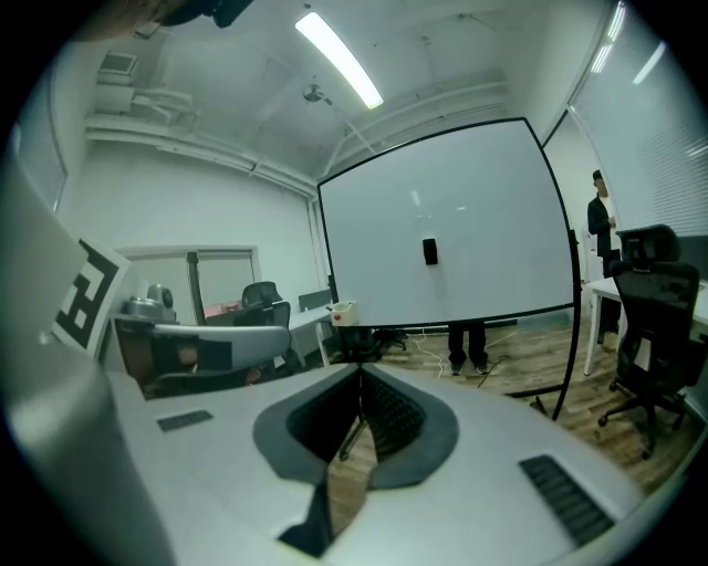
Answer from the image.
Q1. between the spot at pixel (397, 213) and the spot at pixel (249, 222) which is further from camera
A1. spot at pixel (249, 222)

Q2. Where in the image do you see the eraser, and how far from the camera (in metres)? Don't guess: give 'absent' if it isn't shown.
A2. (430, 253), 0.7 m

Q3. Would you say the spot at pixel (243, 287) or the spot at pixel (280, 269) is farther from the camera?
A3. spot at pixel (280, 269)

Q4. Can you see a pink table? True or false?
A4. false

